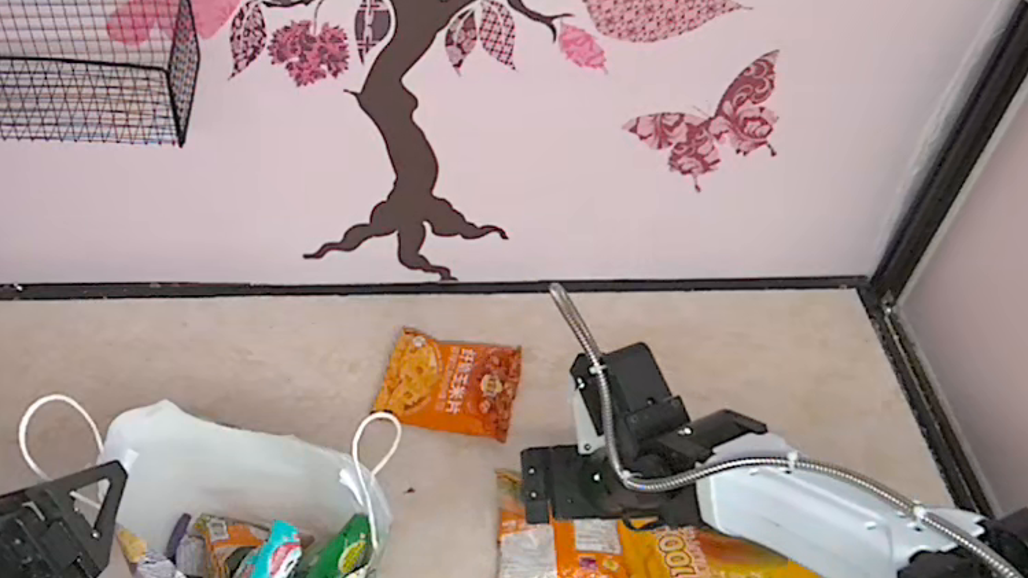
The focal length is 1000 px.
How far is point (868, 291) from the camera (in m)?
1.270
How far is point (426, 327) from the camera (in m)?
1.209
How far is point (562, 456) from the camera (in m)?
0.866
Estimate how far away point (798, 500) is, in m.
0.602
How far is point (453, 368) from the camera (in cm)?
112.7
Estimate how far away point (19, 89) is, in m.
0.955
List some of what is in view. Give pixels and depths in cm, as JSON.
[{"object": "patterned paper gift bag", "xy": [254, 560], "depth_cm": 73.7}, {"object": "green white snack bag", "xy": [349, 548], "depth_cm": 77.2}, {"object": "teal snack packet", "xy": [275, 575], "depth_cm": 74.3}, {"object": "orange mango snack bag", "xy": [227, 541], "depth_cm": 90.2}, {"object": "orange snack packet", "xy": [468, 390], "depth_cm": 110.6}]
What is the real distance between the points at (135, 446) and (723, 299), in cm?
76.2
